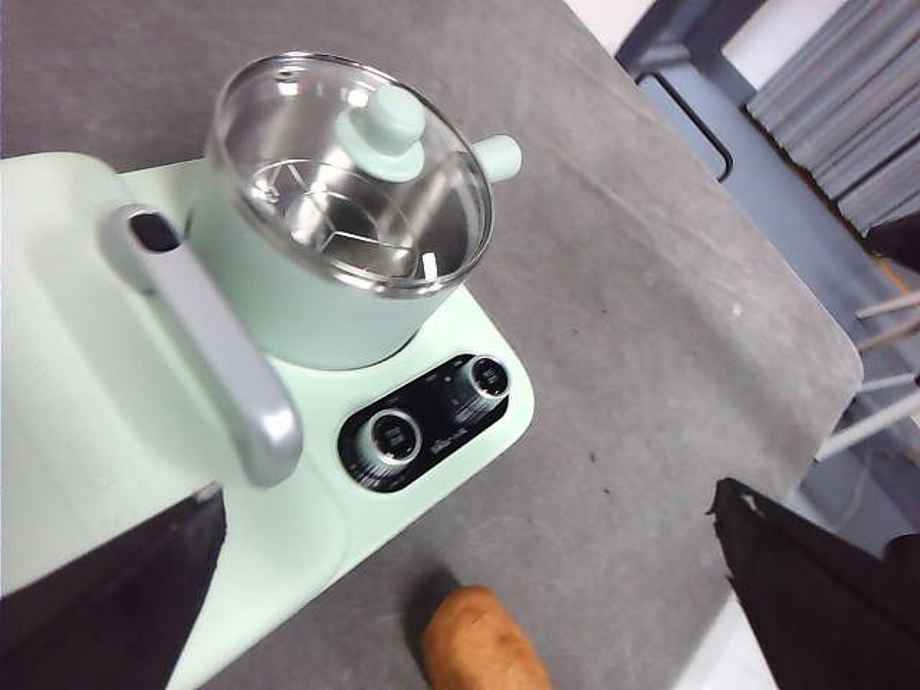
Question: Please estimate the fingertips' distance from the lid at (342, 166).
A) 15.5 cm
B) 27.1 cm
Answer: B

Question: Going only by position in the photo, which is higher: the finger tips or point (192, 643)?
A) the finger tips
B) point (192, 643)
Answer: A

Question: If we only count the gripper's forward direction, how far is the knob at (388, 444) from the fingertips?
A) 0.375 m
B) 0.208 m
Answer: B

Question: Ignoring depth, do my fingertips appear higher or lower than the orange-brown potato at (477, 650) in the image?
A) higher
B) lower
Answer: A

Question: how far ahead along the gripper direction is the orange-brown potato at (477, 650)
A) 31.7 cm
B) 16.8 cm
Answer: B

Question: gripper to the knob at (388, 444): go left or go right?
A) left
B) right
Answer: A

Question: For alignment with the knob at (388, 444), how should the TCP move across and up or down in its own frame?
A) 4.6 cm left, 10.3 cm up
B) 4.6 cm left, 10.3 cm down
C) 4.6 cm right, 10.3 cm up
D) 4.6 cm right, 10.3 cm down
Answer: B

